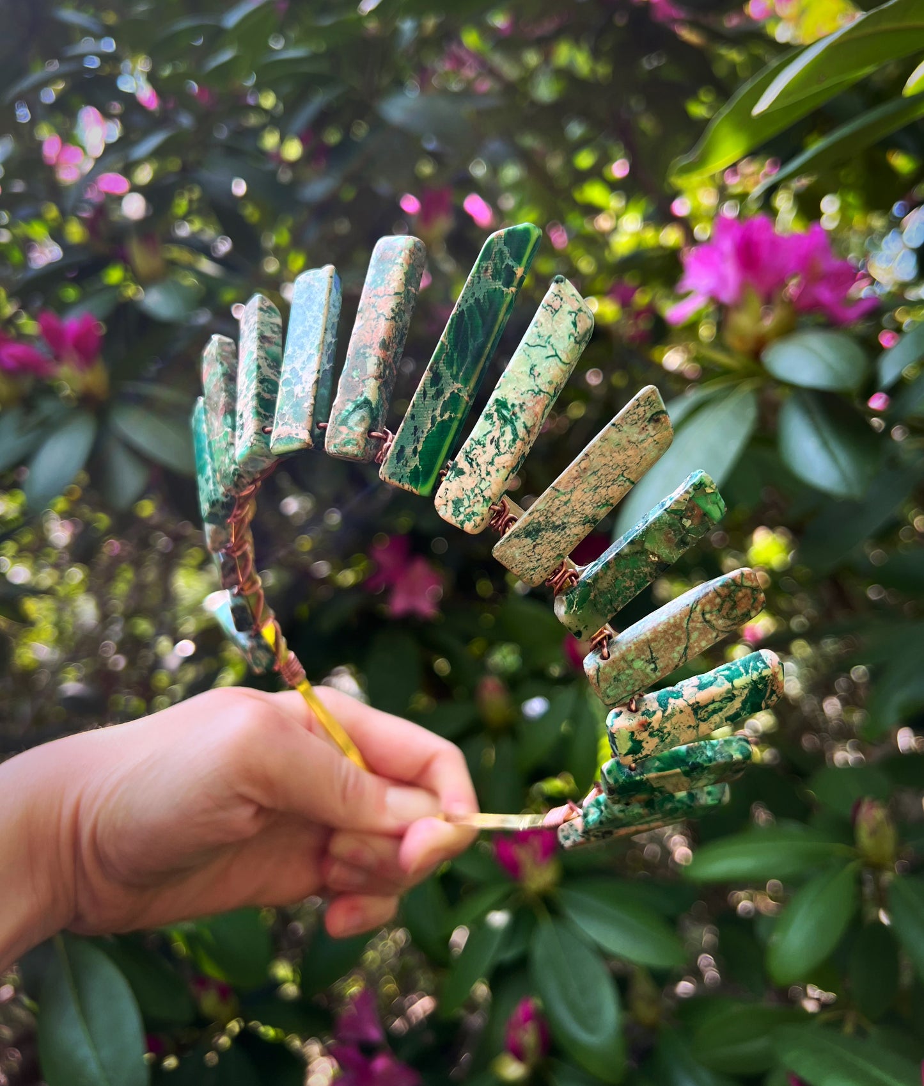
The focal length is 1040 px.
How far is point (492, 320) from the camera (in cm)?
39.1
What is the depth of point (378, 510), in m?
0.735
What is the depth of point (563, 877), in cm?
68.4
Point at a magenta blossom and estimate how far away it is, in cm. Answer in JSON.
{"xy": [769, 272], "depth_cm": 61.5}
